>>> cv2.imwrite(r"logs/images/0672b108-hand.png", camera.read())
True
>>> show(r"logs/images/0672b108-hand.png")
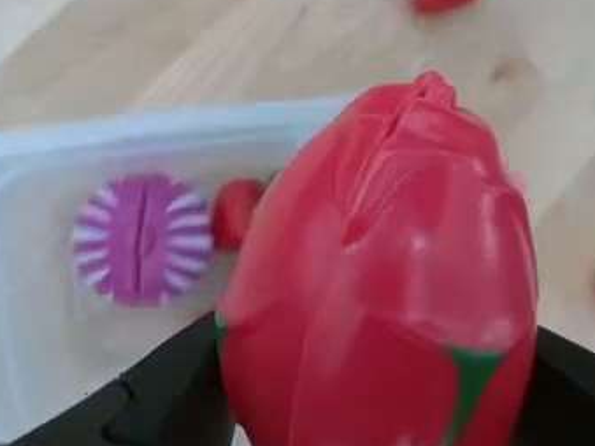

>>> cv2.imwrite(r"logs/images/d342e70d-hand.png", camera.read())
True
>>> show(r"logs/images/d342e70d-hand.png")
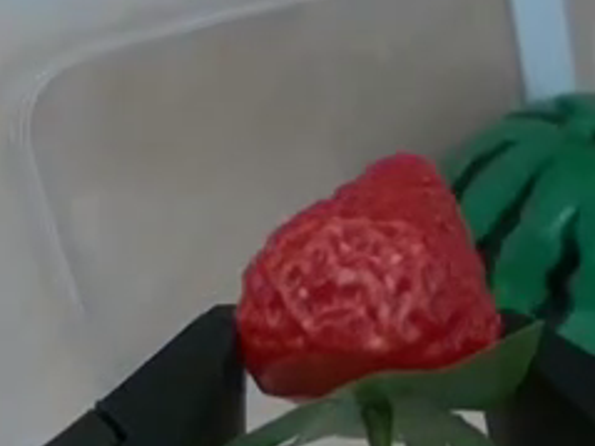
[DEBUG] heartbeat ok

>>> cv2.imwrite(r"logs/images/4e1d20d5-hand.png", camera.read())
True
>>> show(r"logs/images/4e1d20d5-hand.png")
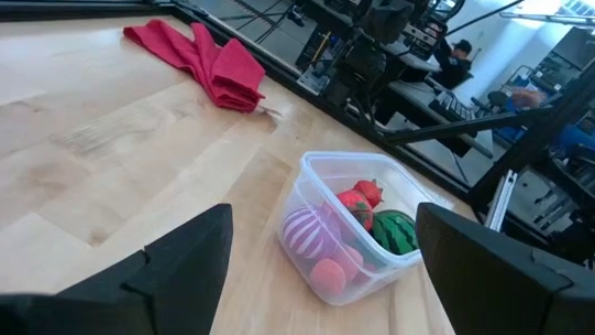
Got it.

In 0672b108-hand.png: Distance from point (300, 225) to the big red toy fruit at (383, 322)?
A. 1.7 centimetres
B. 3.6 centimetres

A

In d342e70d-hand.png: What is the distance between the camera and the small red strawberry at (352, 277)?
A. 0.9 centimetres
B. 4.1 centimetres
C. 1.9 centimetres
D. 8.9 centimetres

D

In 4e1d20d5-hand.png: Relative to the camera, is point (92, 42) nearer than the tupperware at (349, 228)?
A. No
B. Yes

A

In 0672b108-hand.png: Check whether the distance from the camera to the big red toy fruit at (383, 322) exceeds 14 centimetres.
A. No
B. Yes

A

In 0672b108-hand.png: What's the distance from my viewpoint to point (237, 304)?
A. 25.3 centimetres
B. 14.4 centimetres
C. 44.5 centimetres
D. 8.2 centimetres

D

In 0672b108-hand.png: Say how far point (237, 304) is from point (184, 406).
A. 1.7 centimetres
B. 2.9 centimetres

A

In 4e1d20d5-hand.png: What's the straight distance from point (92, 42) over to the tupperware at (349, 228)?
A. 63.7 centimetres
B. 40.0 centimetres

B

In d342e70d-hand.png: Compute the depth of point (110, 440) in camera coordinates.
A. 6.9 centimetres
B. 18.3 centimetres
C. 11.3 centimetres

A

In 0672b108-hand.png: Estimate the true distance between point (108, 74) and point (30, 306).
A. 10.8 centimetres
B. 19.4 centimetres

A

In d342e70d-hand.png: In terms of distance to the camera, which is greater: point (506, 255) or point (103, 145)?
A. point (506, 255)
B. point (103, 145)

B

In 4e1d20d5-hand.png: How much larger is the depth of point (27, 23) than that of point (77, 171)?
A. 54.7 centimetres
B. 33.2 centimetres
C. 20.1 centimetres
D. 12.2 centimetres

D

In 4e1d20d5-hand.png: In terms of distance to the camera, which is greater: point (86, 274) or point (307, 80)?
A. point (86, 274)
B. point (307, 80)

B

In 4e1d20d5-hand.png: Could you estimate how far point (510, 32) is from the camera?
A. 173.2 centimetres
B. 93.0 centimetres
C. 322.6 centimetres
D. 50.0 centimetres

C

